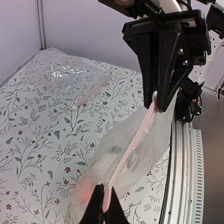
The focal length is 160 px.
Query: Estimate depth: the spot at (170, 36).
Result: 13.4 centimetres.
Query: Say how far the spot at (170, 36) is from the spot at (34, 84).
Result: 60.1 centimetres.
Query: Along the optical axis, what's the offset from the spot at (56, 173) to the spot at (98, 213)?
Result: -32.8 centimetres.
